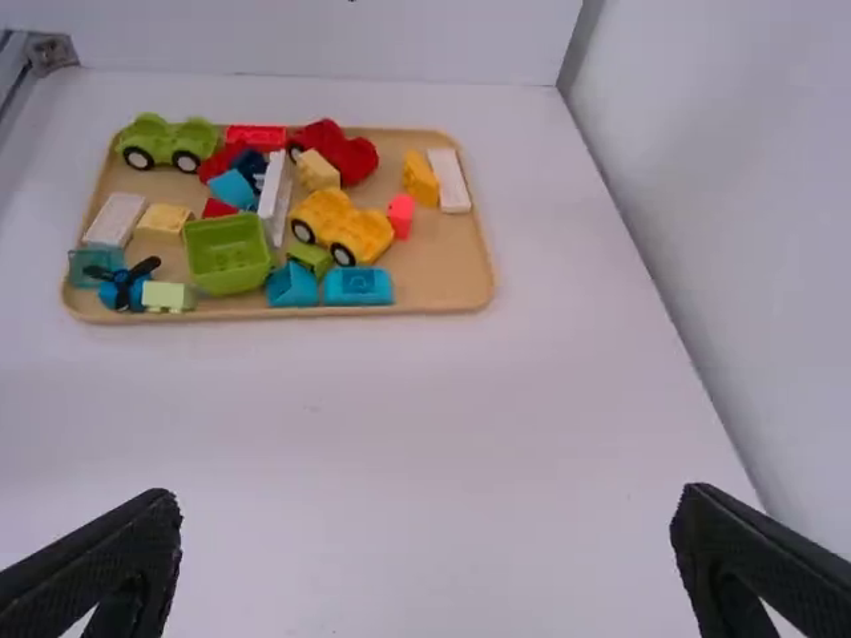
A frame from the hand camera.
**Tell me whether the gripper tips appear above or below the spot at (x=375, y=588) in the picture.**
above

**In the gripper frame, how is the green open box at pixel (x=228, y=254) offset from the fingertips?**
left 181 millimeters, down 74 millimeters, forward 377 millimeters

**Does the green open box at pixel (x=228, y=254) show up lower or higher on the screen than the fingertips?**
higher

